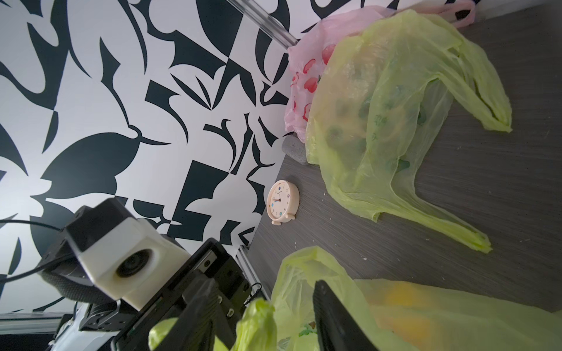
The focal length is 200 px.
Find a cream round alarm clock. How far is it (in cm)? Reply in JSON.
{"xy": [281, 200], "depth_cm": 61.6}
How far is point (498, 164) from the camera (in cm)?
27.6
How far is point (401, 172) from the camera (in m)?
0.373
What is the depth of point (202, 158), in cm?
66.1
